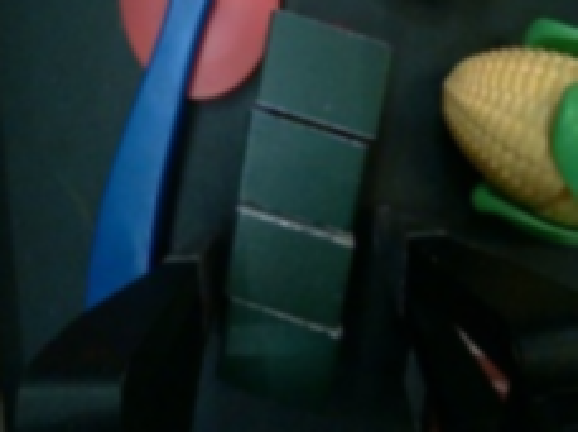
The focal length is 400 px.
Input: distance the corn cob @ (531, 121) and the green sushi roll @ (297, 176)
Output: 6.7 cm
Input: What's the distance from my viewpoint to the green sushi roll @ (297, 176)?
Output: 11.6 cm
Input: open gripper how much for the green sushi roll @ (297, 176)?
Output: 3.4 cm
